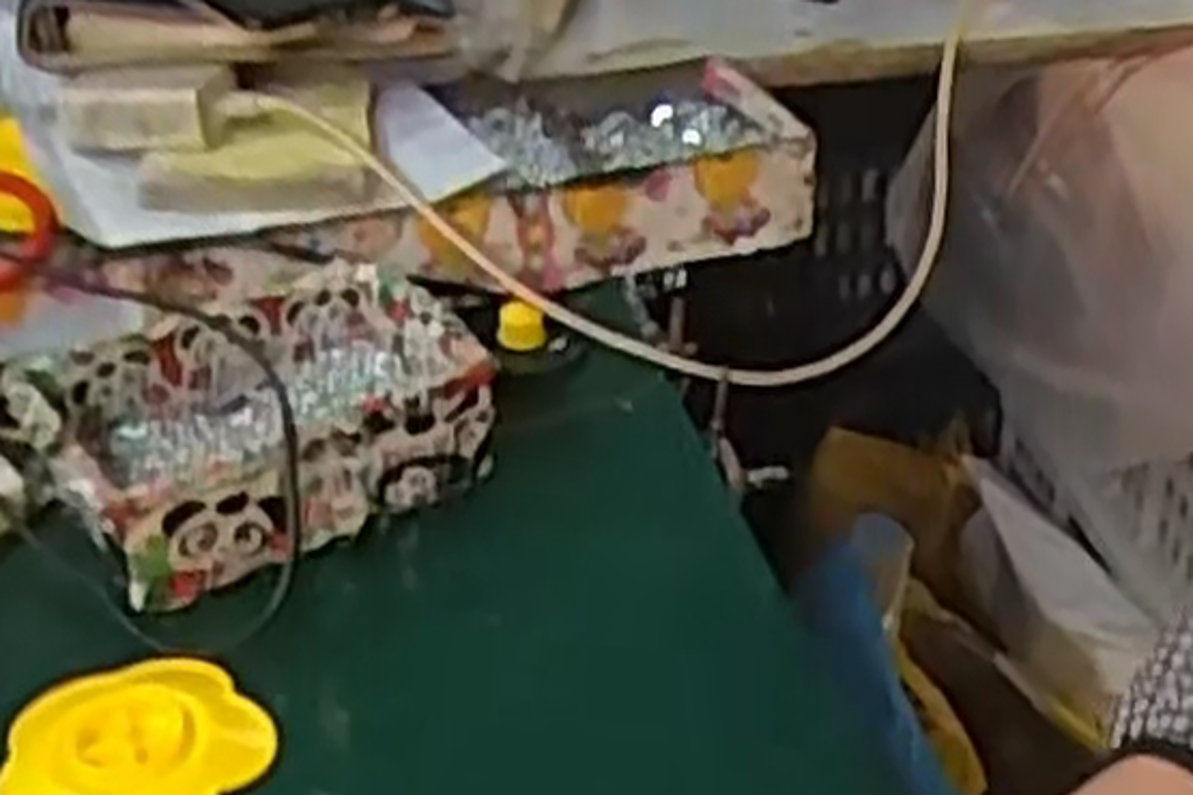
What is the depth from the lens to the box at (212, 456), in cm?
62.1
